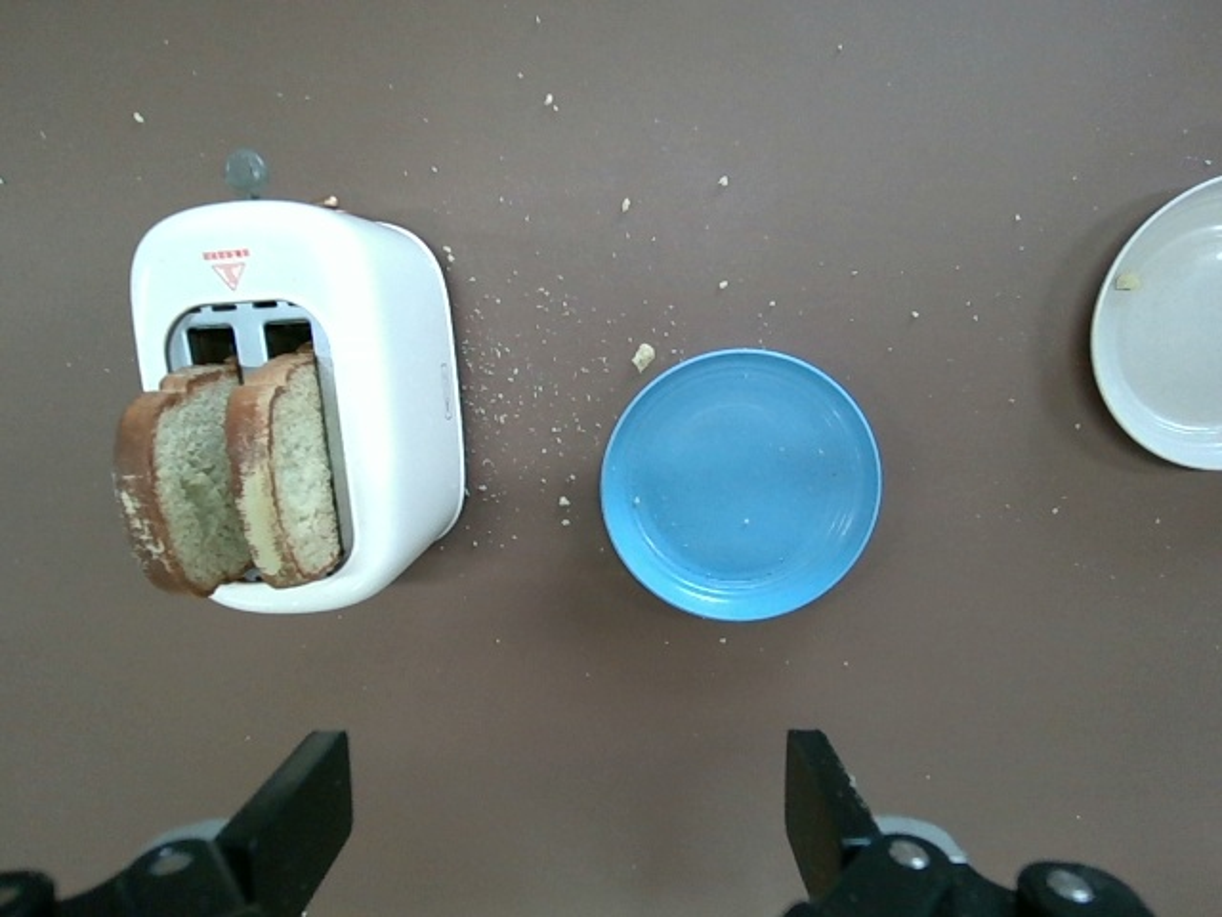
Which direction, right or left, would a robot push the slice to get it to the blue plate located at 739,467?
right
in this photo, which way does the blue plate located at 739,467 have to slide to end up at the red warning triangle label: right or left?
left
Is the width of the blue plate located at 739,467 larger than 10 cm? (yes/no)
yes
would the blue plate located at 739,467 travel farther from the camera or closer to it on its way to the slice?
closer
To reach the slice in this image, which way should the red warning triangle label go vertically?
down
